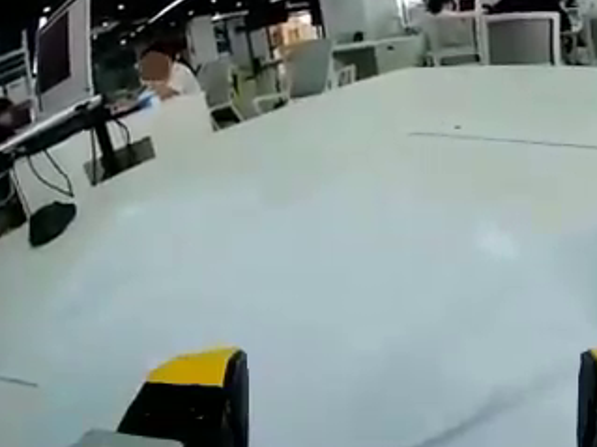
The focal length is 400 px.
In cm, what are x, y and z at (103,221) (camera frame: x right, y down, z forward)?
(-25.6, 0.5, 46.9)

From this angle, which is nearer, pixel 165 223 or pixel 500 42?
pixel 165 223

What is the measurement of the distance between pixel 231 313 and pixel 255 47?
18.312 feet

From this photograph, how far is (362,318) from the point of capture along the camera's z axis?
203 millimetres

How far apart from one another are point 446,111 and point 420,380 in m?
0.48

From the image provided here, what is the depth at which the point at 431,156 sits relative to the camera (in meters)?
0.39

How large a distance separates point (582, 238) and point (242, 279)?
226mm

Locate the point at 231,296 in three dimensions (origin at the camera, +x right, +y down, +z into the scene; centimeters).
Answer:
(-4.6, 4.8, 25.6)

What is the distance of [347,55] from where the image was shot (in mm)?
3596

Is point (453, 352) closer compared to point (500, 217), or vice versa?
point (453, 352)

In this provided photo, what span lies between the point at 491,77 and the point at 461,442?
79.7 cm

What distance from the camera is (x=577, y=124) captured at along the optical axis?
1.208 feet

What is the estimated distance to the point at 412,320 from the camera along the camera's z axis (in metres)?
0.19

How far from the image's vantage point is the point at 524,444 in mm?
109

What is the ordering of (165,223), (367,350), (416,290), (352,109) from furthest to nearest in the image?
(352,109) > (165,223) > (416,290) > (367,350)

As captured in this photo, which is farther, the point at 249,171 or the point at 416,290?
the point at 249,171

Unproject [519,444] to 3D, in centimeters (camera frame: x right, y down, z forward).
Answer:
(7.2, 8.4, 11.1)

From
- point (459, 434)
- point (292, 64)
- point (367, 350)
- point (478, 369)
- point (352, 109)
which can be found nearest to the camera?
point (459, 434)

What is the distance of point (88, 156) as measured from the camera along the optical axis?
1888 millimetres

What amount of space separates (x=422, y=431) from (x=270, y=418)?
2.58 inches

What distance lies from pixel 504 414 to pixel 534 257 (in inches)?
4.39

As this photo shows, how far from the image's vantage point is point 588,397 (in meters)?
0.07

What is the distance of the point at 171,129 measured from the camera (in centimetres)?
207.4
